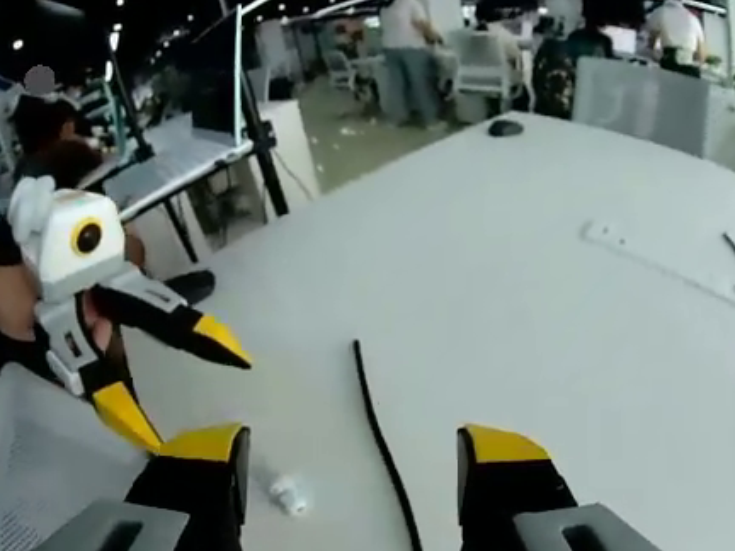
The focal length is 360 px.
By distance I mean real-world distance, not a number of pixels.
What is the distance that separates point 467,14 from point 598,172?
14.401ft

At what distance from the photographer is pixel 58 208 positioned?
0.161m

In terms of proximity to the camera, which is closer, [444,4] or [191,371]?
[191,371]

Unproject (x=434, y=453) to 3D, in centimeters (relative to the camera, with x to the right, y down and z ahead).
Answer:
(5.5, 14.2, 26.0)

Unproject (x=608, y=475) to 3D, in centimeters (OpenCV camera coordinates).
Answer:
(19.2, 15.9, 20.3)

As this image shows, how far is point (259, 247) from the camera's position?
56.5 cm

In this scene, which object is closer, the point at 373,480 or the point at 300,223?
the point at 373,480

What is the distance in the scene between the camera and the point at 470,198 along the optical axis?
0.585m

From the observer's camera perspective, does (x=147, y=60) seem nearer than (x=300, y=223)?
No

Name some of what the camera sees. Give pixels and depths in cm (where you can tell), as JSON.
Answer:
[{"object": "table", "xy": [528, 295], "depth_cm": 38.3}, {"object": "cable", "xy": [390, 468]}, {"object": "gland", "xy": [284, 494], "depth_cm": 24.2}]

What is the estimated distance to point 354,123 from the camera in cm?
386.5

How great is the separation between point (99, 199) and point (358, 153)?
300.2cm

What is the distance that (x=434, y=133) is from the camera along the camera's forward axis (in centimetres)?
317.2

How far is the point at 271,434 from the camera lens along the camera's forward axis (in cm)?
29.4

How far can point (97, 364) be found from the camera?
0.168 metres

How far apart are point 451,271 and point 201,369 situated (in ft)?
1.051

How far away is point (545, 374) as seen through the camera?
0.297 metres

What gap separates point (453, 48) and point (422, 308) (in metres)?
3.021
